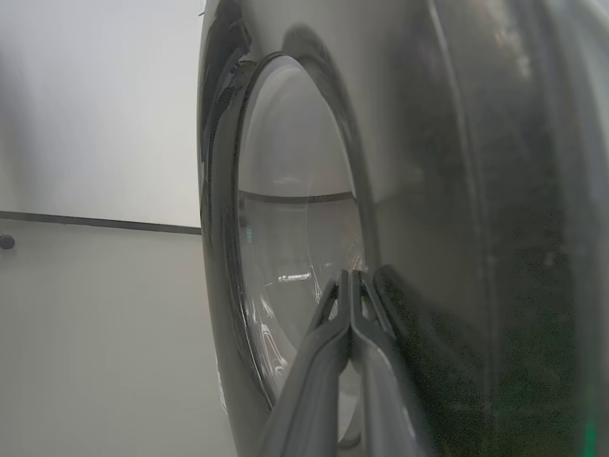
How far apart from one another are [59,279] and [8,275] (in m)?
0.161

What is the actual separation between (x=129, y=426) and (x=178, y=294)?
1.474 ft

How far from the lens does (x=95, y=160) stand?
1292 mm

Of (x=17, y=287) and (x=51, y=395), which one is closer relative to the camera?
(x=51, y=395)

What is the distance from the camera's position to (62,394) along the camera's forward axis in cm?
64.1

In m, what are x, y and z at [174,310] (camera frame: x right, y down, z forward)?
(-0.361, 0.230, 0.918)

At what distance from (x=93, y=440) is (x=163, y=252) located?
30.60 inches

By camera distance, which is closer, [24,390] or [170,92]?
[24,390]

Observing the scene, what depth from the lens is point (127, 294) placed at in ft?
3.247

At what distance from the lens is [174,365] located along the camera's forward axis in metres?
0.721

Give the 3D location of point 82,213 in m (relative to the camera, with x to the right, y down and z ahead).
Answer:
(-0.865, -0.058, 1.312)

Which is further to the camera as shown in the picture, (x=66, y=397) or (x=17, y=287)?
(x=17, y=287)

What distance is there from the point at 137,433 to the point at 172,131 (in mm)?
1031

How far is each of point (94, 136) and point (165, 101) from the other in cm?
30.0

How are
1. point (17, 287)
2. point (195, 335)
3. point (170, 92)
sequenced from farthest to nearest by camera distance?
point (170, 92), point (17, 287), point (195, 335)

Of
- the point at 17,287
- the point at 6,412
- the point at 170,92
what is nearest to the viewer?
the point at 6,412

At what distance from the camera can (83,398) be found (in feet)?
2.078

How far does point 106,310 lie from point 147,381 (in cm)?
32.2

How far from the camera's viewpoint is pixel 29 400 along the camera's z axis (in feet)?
2.052

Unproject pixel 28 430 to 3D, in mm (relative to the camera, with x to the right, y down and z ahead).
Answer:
(-479, 349, 567)

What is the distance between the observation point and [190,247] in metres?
1.331

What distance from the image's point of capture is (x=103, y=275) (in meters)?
1.090

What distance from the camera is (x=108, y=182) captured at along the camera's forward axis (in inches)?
52.03
